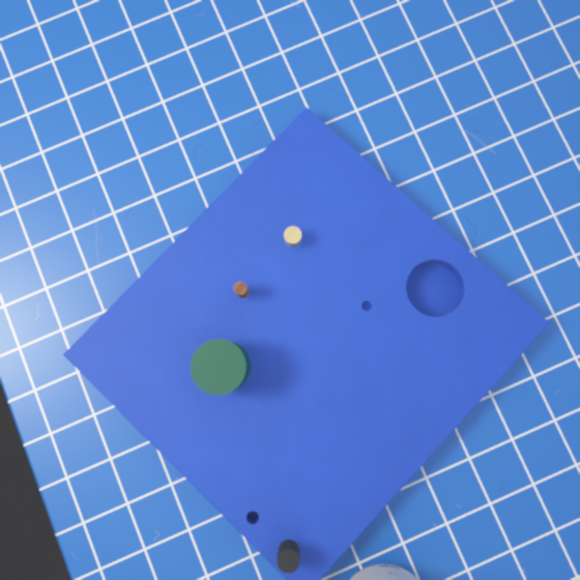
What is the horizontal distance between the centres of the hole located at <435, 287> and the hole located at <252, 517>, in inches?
About 6.4 in

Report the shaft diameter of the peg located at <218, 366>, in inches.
About 1.1 in

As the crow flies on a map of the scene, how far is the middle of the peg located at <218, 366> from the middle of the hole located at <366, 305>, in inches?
About 3.4 in

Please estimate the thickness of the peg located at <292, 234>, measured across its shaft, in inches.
About 0.4 in

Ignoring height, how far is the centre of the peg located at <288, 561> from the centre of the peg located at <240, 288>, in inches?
About 5.6 in

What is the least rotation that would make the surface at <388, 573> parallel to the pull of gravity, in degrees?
About 0 deg

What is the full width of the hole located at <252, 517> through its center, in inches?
About 0.3 in

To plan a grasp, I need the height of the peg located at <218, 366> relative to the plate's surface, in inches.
About 1.2 in

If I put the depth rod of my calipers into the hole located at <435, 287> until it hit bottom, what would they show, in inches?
About 0.5 in

